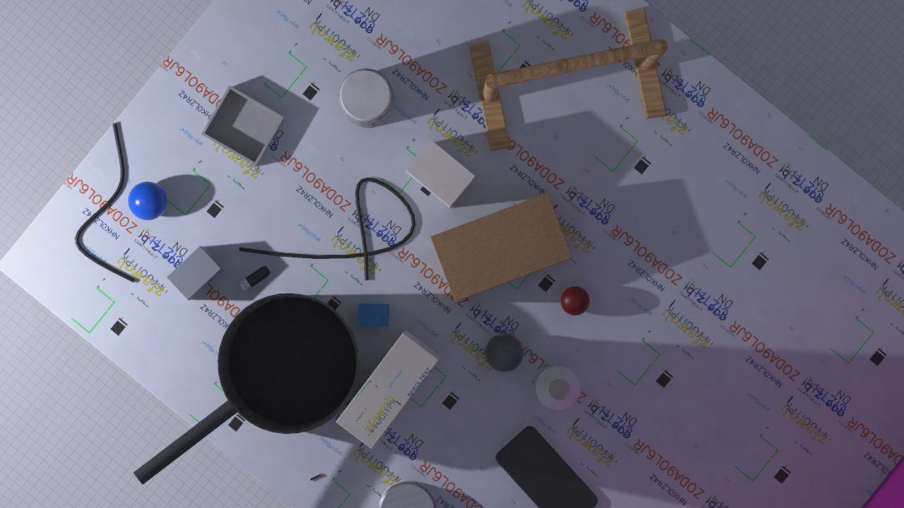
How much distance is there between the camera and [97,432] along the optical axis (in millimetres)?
4367

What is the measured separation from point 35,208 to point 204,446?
0.515 metres

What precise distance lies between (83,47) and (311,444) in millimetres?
1080

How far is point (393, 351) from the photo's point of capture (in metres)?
3.415

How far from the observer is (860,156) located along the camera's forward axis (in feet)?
14.356

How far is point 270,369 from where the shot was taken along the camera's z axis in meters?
3.628

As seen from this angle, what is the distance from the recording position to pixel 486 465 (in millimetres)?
3630

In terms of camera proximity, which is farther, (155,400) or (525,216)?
(155,400)

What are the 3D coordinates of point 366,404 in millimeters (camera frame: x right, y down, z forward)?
(-117, 207, 3414)

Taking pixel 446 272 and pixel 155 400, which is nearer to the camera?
pixel 446 272

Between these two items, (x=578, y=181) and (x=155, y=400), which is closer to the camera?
(x=578, y=181)

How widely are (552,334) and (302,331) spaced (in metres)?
0.366

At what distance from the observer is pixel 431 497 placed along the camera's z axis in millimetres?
3595

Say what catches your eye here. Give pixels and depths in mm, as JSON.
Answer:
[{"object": "box", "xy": [388, 389], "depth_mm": 3414}, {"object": "ball", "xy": [503, 352], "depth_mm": 3576}]

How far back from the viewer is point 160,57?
437.6 centimetres

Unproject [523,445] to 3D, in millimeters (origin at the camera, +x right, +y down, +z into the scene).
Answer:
(105, 280, 3622)

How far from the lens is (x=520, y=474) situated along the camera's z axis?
3.622 meters

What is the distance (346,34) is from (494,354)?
518mm
